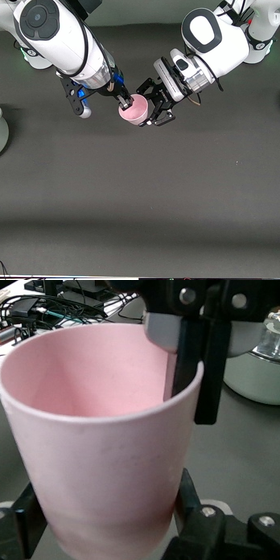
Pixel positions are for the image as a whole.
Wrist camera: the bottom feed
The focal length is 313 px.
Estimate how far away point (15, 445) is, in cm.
63.1
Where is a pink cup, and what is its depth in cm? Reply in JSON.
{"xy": [101, 444], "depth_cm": 8.2}
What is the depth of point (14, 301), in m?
1.064
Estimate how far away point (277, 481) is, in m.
0.603
